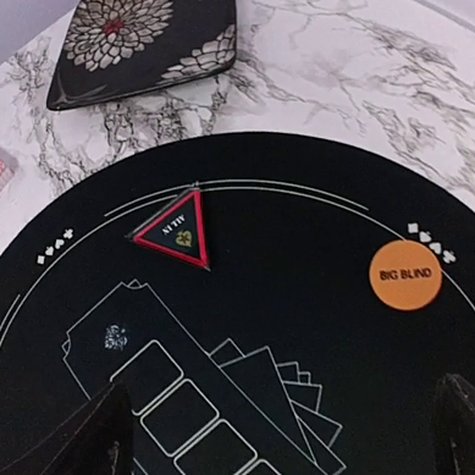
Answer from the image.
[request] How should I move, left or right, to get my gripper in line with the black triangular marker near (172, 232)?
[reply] left
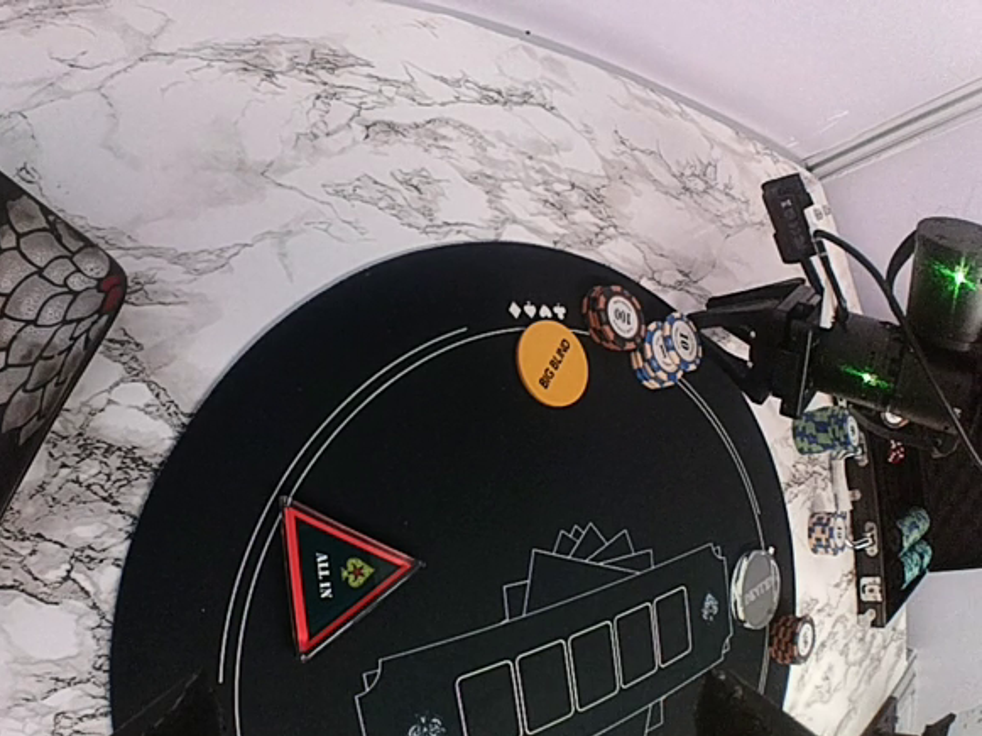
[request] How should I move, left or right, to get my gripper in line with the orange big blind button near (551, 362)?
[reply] right
